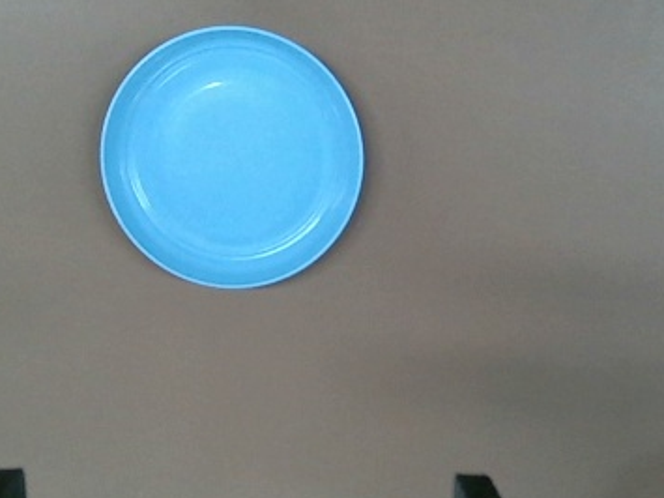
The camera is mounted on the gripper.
the point at (640, 2) depth value - 55 cm
line length the point at (410, 173) to the point at (380, 454) - 24 cm
the point at (410, 173) depth from viewpoint - 57 cm
